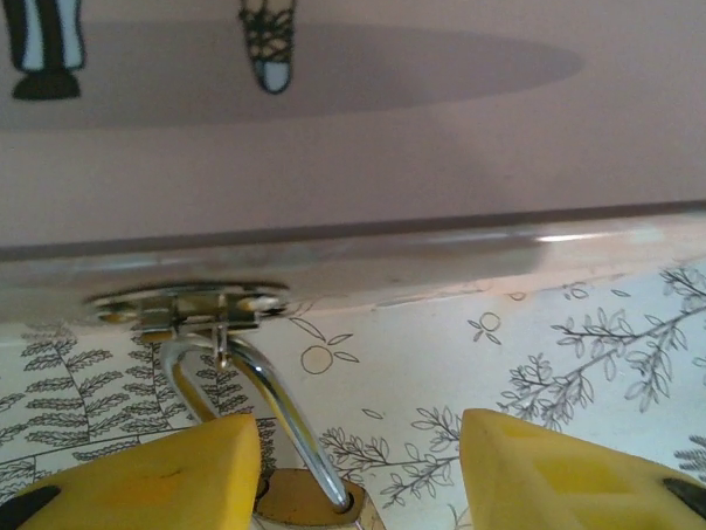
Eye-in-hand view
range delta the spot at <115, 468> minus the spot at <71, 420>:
-4.6 centimetres.
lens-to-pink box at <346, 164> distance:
4.8 centimetres.
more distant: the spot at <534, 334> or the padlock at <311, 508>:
The spot at <534, 334>.
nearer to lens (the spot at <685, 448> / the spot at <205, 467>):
The spot at <205, 467>.
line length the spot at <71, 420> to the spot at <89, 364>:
1.5 centimetres.
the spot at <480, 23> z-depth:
5.4 centimetres.
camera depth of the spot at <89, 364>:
11.9 centimetres.
